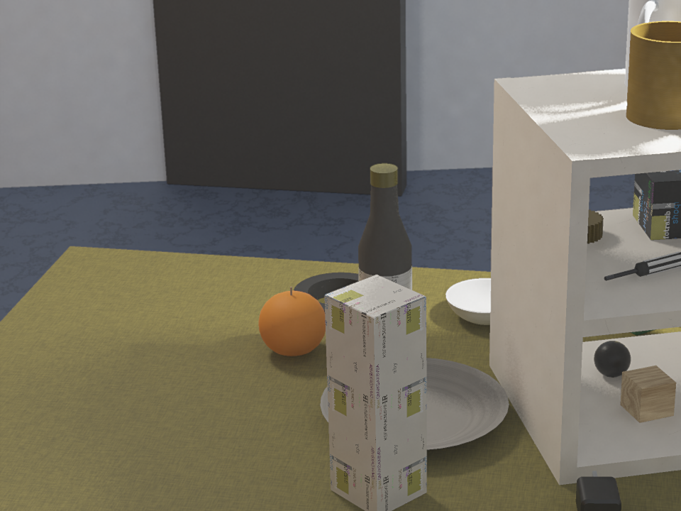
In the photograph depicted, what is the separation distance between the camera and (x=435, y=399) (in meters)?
1.628

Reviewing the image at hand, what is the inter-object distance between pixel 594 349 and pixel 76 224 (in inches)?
123.07

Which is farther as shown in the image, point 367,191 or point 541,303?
point 367,191

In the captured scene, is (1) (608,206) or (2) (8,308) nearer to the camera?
(2) (8,308)

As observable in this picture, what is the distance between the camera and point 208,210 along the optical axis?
469.6cm

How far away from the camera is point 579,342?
4.636 ft

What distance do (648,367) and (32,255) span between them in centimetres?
309.5

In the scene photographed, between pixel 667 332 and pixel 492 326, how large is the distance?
0.237 meters

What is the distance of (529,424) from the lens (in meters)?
1.560

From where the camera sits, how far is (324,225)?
4.561 m

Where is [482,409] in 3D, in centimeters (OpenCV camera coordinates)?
(15.0, 16.4, 159.2)

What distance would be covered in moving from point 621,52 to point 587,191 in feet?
11.856

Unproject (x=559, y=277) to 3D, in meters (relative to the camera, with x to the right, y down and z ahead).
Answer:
(0.205, 0.021, 1.408)

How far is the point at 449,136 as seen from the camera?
4.934 meters

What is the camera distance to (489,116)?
193.40 inches

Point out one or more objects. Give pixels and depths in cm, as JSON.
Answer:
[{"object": "box", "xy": [377, 393], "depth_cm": 137.4}, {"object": "ball", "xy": [612, 358], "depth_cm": 161.2}]

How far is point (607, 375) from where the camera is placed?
1.625 meters
